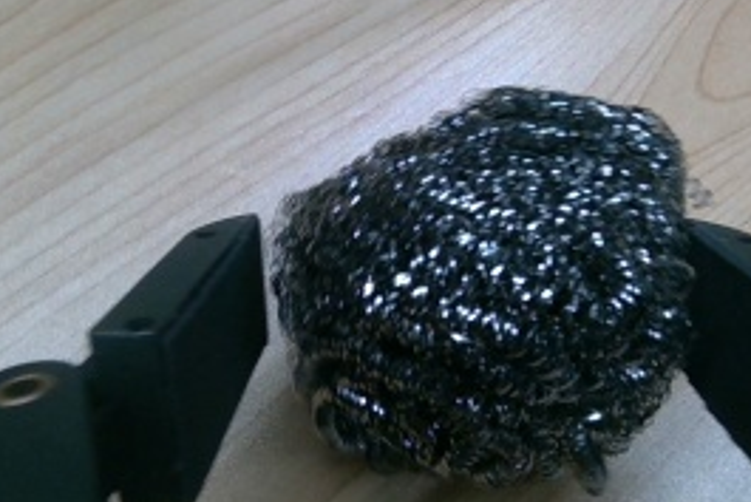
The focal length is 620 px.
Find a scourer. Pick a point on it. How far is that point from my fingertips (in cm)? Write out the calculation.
Where the fingertips would meet: at (460, 262), depth ≈ 11.4 cm
Scourer: at (486, 270), depth ≈ 7.6 cm
Ahead = object depth - fingertip depth = 7.6 - 11.4 = -3.8 cm
Right of the fingertips ≈ 0.0 cm
Down from the fingertips ≈ -0.1 cm
Straight-line distance = sqrt(ahead^2 + right^2 + down^2) = sqrt((-3.8)^2 + 0.0^2 + (-0.1)^2) = 3.8 cm
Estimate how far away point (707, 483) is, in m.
0.110
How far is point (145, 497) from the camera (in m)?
0.067
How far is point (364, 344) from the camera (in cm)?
8.1
